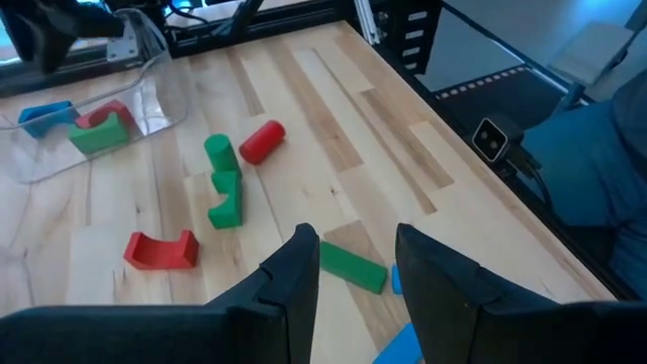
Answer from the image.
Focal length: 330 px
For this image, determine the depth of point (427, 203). approx. 38.3 cm
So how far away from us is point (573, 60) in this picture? approx. 62.3 cm
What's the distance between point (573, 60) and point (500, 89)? approx. 125.1 cm
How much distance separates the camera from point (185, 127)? approx. 47.5 cm
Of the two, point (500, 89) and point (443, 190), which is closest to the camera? point (443, 190)
